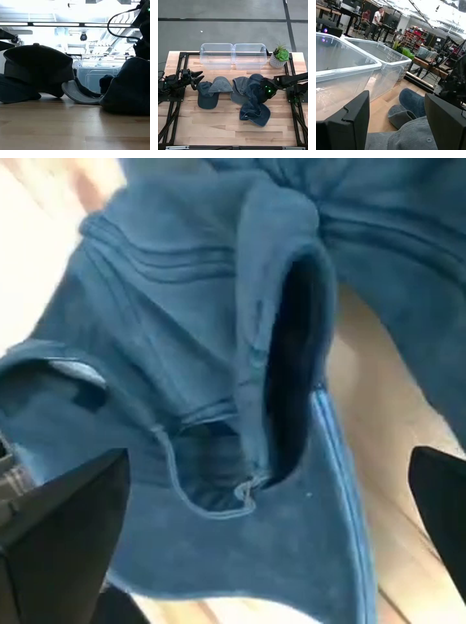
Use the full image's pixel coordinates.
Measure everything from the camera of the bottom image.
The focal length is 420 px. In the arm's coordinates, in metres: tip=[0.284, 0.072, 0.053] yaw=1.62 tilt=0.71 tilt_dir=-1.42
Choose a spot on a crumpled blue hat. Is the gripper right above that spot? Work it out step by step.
Crumpled blue hat: at (203, 380)
Going straight down, the gripper lands at: (320, 431)
Offset right in the image ≈ -0.066 m
Offset up in the image ≈ -0.008 m, after correcting for the viewing angle (in raw pixels, the point is above the landing spot)
Image right, in the arm's axes = (cos(yaw), sin(yaw)) = (cos(1.62), sin(1.62)) = (-0.049, 0.999)
Image up, in the arm's axes = (-sin(yaw), cos(yaw)) = (-0.999, -0.049)
Move = offset right * image right + offset up * image up = -0.066 * (-0.049, 0.999) + (-0.008) * (-0.999, -0.049) = (0.011, -0.066) m
Target = tip + move = (0.284, 0.072) + (0.011, -0.066) = (0.295, 0.006) m
Distance to move = sqrt(0.011^2 + (-0.066)^2) = 0.067 m
Lined up (within 0.02 m)? 0.067 >= 0.02, so no
